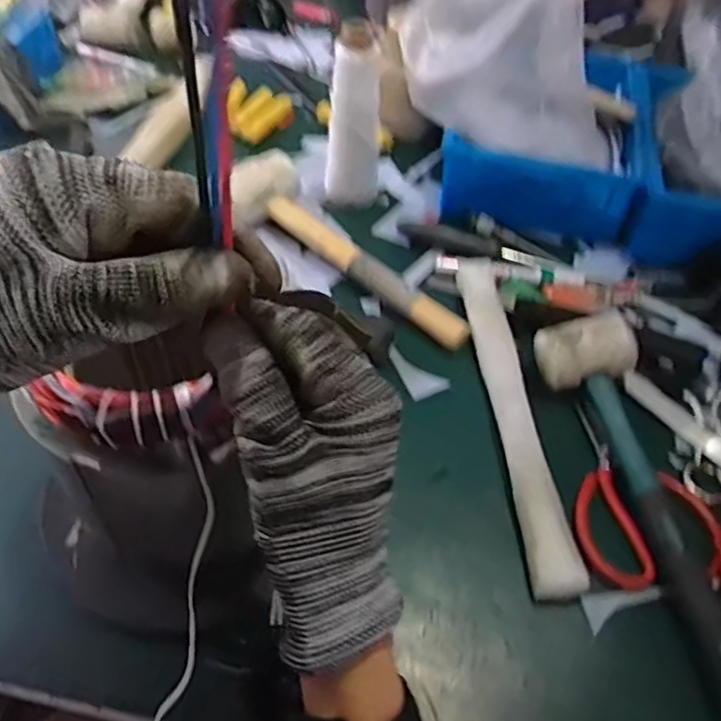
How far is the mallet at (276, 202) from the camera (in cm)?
60.0
